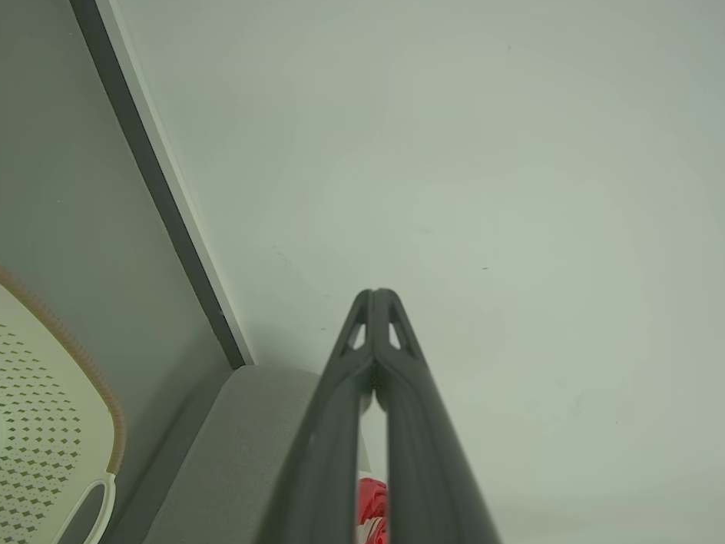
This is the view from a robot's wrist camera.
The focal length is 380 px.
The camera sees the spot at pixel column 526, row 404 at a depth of 81.6 centimetres.
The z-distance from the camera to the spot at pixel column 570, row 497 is 93.3 centimetres.
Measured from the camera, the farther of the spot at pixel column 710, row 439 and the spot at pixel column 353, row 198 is the spot at pixel column 710, row 439.
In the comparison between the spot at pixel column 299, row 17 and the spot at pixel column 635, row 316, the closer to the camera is the spot at pixel column 299, row 17.
